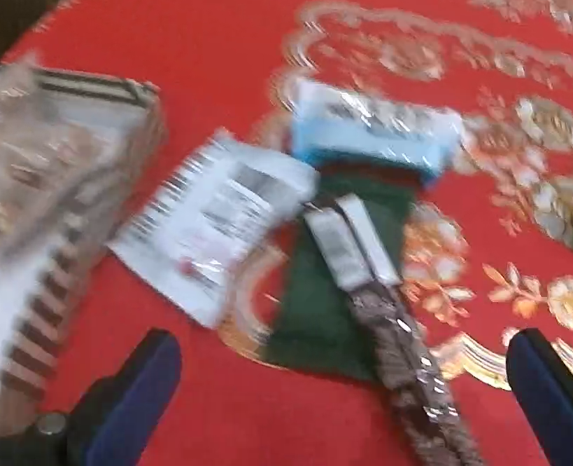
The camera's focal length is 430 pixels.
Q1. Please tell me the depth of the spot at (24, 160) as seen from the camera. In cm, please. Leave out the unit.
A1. 17

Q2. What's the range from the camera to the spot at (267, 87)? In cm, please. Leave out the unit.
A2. 25

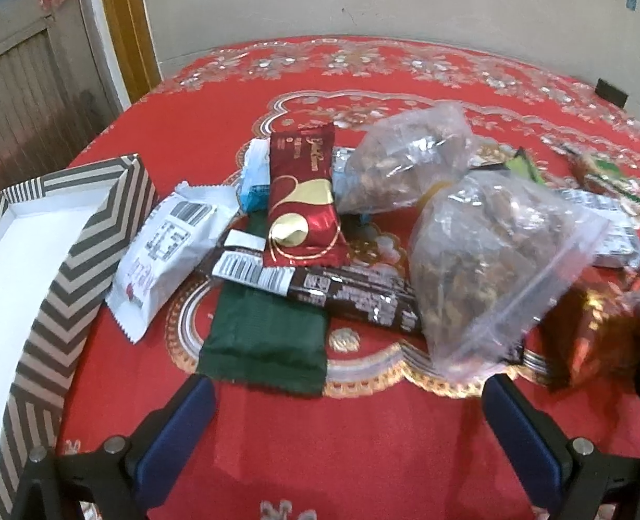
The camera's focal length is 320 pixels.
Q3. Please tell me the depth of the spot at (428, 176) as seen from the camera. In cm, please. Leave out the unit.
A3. 12

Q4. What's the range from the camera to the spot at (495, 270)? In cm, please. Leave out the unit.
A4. 10

